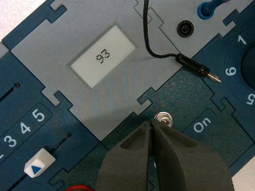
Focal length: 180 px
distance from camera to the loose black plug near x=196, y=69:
14.3 cm
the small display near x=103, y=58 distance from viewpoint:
14.7 cm
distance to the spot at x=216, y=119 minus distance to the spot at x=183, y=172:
8.7 cm
